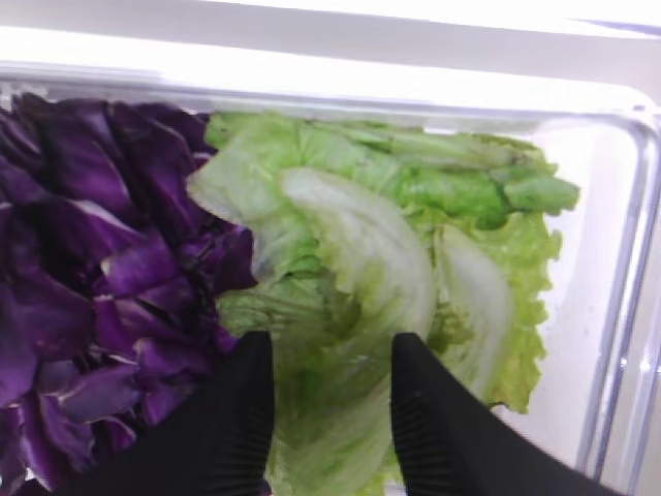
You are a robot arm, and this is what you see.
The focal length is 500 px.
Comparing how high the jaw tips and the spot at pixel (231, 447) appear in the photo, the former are higher.
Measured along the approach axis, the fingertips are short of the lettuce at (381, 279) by 0.009 m.
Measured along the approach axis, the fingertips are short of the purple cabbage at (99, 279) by 0.030 m.
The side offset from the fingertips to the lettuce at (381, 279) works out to 0.012 m to the right.
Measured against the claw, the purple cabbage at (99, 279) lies left.
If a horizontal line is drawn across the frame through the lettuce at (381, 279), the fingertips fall below it.
